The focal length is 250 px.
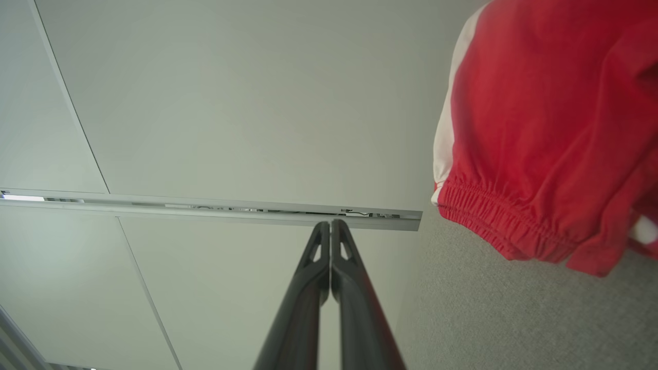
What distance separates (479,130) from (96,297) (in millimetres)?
1320

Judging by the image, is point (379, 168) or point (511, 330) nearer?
point (511, 330)

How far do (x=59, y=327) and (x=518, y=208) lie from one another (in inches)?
60.81

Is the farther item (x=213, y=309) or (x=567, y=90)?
(x=213, y=309)

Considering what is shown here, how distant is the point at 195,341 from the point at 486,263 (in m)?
1.199

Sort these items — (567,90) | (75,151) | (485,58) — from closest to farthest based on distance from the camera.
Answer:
(567,90) → (485,58) → (75,151)

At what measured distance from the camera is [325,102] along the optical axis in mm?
653

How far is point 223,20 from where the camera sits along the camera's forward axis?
580 millimetres

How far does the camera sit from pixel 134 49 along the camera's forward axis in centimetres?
61.6

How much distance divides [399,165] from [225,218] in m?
0.565

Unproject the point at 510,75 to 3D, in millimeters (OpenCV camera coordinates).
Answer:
(108, -78, 148)

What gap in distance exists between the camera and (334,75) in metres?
0.624

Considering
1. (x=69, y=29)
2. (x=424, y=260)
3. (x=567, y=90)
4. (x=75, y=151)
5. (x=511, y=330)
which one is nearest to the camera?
(x=567, y=90)

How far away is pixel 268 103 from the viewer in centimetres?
66.1

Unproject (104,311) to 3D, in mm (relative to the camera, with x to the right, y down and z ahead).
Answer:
(-884, 417, 966)

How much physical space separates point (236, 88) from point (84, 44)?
1.339 ft

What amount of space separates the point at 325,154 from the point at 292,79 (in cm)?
20.5

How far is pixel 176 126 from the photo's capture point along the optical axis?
699 millimetres

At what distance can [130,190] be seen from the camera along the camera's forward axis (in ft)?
2.625

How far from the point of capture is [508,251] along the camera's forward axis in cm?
15.0

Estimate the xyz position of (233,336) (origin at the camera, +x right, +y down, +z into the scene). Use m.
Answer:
(-0.406, 0.560, 1.070)

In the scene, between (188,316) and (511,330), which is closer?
(511,330)

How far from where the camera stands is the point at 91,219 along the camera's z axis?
0.871 meters
